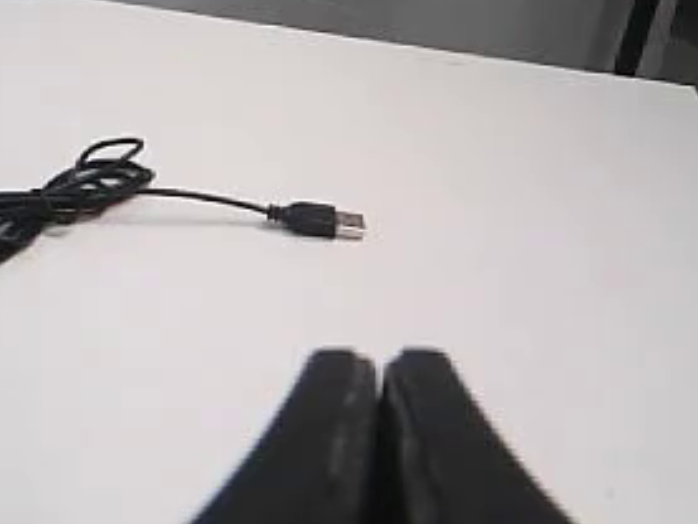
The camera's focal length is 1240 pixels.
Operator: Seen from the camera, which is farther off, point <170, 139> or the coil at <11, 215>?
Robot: Point <170, 139>.
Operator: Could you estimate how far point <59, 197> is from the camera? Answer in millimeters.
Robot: Approximately 433 mm.
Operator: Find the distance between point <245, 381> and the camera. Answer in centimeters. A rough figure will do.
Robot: Approximately 39 cm.
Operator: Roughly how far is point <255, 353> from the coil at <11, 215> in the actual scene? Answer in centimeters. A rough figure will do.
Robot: Approximately 10 cm.
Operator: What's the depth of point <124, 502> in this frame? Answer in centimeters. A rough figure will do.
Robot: Approximately 34 cm.
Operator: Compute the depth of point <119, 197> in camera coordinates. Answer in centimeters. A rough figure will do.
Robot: Approximately 45 cm.
